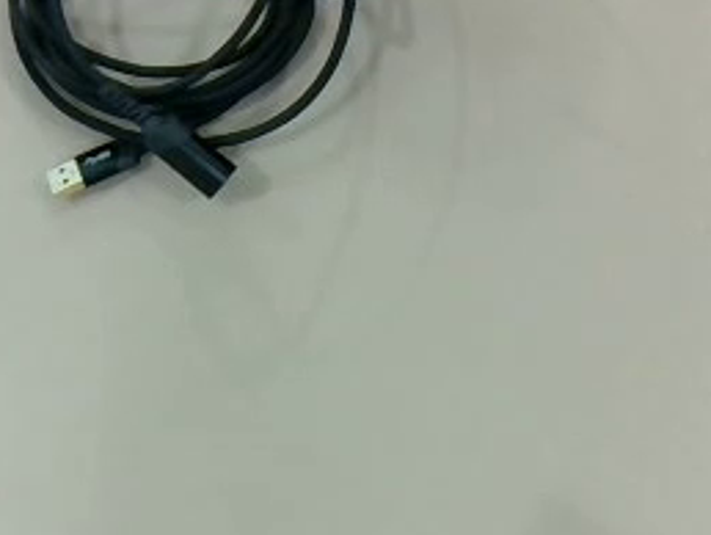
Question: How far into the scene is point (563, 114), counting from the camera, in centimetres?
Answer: around 37.6 cm

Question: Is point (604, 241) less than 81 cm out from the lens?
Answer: yes

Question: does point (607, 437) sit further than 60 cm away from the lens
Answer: no

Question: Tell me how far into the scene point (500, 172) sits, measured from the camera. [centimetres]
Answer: around 37.2 cm

